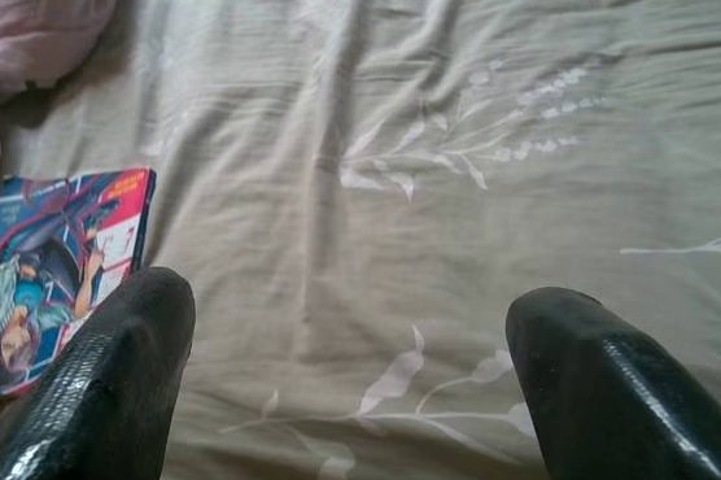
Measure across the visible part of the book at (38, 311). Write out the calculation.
Actual span ≈ 20.8 cm
Edge pixels: (8, 395), (89, 176)
Apparent span = √((89 - 8)² + (395 - 176)²) = 233 px
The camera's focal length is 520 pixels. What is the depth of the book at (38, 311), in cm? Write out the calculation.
Distance = focal length · actual span / apparent span = 520 · 20.8 / 233 = 46.4 cm
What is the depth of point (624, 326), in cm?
7.5
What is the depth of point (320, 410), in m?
0.355
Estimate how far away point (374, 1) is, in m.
0.525
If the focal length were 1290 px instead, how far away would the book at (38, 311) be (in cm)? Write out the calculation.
Distance = focal length · actual span / apparent span = 1290 · 20.8 / 233 = 115.2 cm
